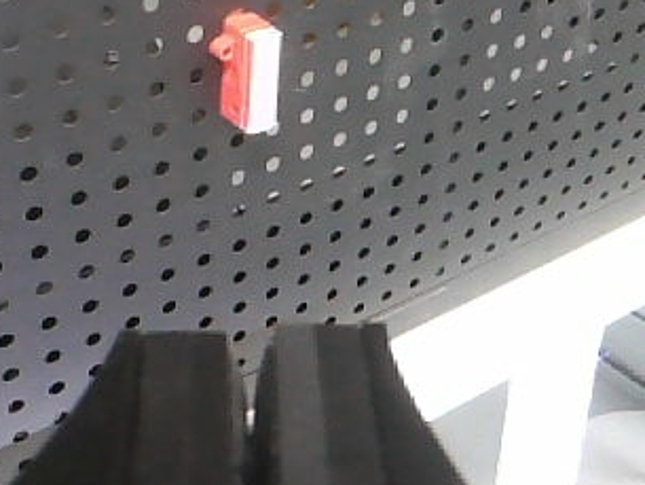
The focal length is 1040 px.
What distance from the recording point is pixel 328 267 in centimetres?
43.9

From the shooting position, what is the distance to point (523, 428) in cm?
120.5

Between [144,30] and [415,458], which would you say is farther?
[144,30]

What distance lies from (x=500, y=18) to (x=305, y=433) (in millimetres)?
359

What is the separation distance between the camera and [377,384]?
0.328ft

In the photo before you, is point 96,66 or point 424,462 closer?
point 424,462

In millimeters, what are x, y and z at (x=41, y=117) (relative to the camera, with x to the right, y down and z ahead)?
(-87, -38, 315)

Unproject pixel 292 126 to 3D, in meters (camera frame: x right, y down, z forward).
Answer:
(-0.011, -0.043, 0.382)

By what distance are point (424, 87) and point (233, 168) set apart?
0.298 ft

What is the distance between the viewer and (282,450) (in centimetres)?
8.8

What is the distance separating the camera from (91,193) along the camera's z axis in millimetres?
342

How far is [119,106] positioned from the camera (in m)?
0.33

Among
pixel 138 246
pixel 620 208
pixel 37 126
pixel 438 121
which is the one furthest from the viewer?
pixel 620 208

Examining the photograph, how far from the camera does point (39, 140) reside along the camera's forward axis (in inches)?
12.55

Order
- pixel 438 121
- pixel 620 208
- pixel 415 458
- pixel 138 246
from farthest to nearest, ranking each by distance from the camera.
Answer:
pixel 620 208 > pixel 438 121 > pixel 138 246 > pixel 415 458

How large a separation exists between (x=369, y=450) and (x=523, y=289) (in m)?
0.46

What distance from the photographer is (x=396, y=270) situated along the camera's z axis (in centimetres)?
46.8

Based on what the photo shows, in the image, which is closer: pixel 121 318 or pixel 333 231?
pixel 121 318

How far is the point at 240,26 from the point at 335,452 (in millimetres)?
262

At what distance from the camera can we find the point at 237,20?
0.34 meters

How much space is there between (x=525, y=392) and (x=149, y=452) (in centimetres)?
109.8

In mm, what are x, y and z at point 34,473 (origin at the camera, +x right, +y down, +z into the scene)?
(-23, 18, 84)
